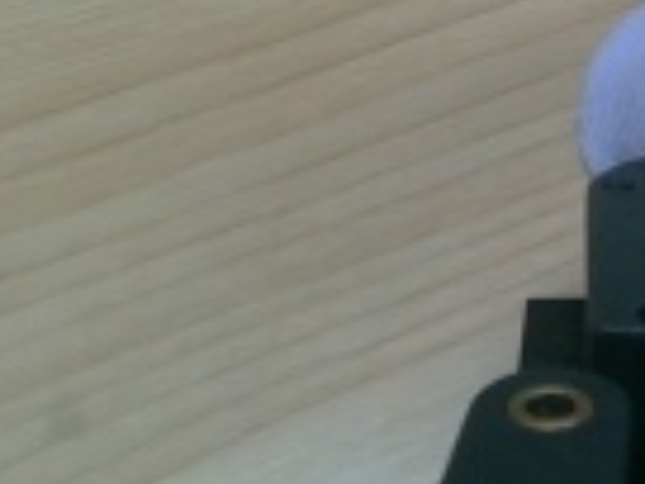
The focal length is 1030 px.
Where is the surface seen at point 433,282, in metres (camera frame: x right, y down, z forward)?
(0.020, 0.007, 0.184)

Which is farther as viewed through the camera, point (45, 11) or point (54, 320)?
point (45, 11)

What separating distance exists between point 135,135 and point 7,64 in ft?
0.101

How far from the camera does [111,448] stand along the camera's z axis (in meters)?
0.178

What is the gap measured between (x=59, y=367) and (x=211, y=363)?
2.4 cm

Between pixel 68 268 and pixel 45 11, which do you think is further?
pixel 45 11

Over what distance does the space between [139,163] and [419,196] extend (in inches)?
2.02

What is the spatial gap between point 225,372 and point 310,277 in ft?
0.070

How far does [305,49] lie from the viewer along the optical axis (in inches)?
8.28

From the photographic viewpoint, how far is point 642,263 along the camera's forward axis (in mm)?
84

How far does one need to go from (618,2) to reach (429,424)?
0.099 m

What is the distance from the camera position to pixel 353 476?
0.170 metres

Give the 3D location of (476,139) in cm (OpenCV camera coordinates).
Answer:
(2.9, -1.9, 19.6)

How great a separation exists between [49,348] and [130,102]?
1.96 inches

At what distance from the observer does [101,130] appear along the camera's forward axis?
0.206m

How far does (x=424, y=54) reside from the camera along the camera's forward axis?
207mm

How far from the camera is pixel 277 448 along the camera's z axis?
174 mm

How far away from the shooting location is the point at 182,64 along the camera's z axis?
21.1 cm

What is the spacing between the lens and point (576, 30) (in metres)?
0.206

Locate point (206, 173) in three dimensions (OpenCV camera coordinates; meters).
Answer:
(-0.020, -0.013, 0.199)
